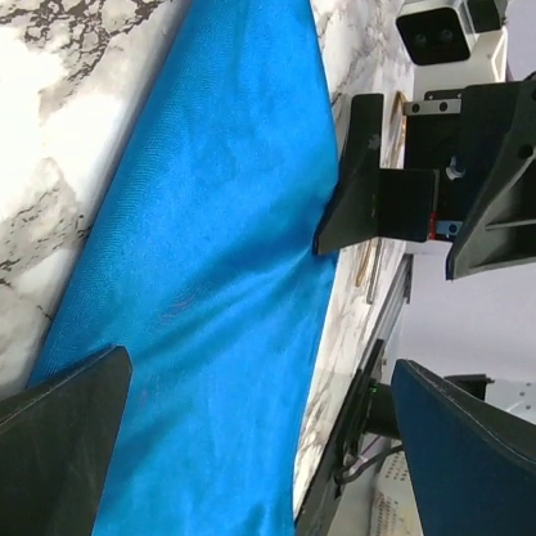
[INFO] lateral correction for the cloth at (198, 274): left
[INFO] the cloth forward offset from fingertips along the approach axis: 50 mm
